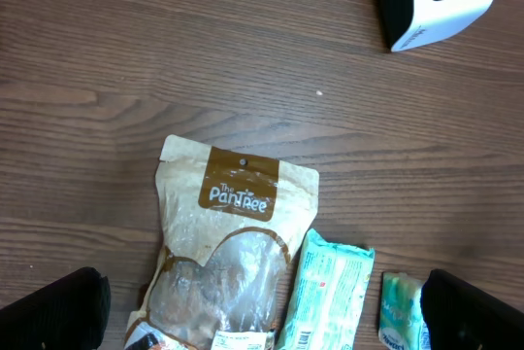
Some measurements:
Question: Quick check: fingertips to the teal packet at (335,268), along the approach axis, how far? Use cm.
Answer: 16.3 centimeters.

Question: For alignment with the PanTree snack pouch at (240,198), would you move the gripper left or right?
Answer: Left.

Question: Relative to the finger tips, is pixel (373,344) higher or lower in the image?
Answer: Lower.

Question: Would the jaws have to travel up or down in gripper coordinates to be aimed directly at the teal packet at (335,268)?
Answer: Down.

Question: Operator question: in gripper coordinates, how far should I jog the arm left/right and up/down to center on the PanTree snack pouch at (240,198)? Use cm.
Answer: Left 1.4 centimeters, then down 7.3 centimeters.

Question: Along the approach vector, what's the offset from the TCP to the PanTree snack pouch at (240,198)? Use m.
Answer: 0.177 meters.

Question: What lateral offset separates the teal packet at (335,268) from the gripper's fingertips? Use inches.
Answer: Right 3.0 inches.

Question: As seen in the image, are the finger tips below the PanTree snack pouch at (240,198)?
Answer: Yes.

